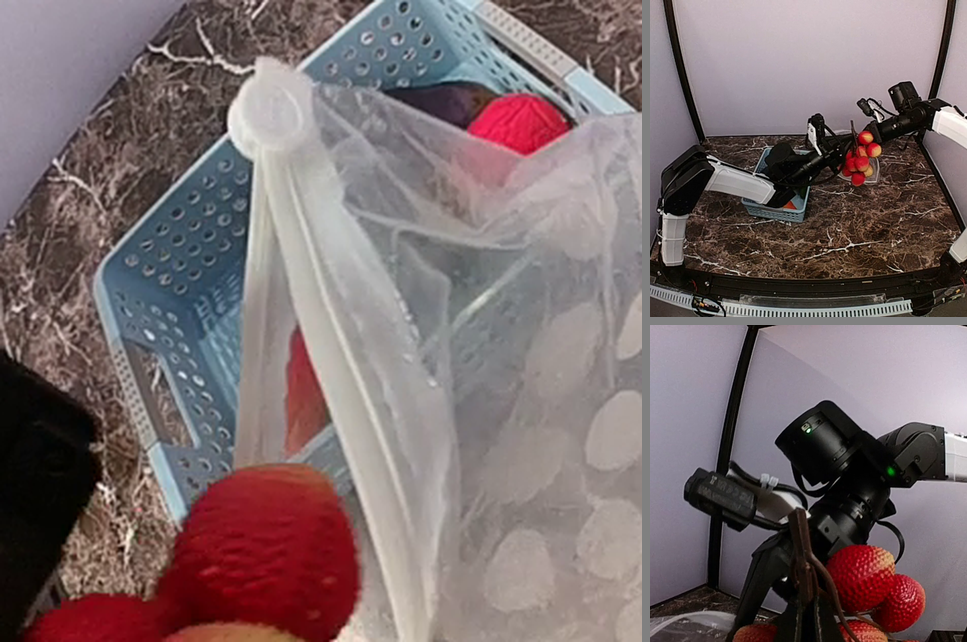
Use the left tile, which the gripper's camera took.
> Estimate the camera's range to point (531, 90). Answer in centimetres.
I'd say 36.3 centimetres.
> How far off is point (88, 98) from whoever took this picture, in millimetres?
744 millimetres or so.
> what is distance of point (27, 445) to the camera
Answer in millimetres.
Somewhere near 140 millimetres.
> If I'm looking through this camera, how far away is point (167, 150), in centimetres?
I'd say 60.2 centimetres.
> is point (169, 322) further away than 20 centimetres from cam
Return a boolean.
true
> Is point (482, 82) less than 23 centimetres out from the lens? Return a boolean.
false
